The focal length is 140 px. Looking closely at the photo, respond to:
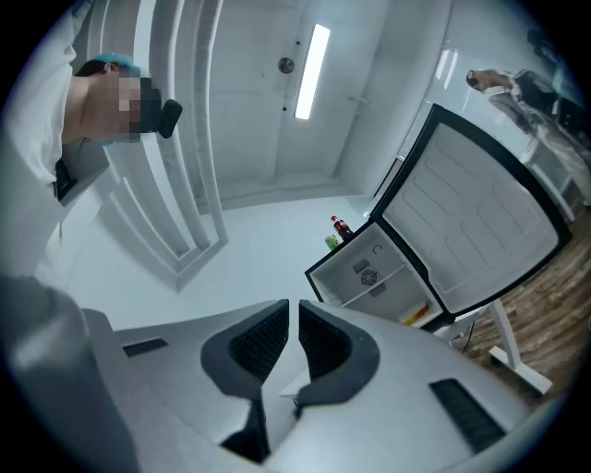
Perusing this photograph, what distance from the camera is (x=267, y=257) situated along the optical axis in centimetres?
129.6

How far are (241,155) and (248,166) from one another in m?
0.231

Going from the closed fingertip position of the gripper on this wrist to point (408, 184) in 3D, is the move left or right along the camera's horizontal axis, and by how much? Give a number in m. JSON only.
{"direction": "right", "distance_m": 0.336}

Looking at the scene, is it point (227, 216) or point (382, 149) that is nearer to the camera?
point (227, 216)

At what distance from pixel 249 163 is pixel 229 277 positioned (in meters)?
1.788

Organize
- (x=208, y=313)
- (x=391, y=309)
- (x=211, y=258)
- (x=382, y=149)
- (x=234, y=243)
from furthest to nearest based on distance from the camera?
(x=382, y=149)
(x=234, y=243)
(x=211, y=258)
(x=208, y=313)
(x=391, y=309)

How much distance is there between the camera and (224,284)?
1060 mm

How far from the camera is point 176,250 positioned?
1.114 meters

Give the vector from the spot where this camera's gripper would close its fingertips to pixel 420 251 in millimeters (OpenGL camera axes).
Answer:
(380, 1, -228)

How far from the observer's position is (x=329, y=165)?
276.5 cm

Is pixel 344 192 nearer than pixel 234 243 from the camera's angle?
No

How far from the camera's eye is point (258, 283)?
3.647 ft

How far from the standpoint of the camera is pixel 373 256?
0.657 m

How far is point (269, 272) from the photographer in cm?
119.6

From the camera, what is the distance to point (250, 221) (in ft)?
5.250

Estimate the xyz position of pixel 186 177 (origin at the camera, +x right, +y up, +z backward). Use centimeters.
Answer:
(-72.4, 37.3, -74.0)

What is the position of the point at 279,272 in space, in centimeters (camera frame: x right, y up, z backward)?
(-14.8, -34.1, -120.4)

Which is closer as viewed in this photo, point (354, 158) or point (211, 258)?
point (211, 258)

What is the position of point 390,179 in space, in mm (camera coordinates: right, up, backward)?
(1658, 968, -2096)

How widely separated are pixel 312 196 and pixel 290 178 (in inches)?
22.81

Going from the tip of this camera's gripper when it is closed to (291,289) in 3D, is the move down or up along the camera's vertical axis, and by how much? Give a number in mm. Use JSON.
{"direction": "down", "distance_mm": 405}

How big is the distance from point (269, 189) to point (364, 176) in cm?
182.6

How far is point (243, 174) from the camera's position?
2.139 metres

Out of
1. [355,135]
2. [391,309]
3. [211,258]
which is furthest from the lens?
[355,135]

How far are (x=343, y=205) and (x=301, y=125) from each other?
1471mm

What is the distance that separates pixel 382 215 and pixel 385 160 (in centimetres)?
233.1

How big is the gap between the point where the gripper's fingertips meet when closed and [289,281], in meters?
1.112
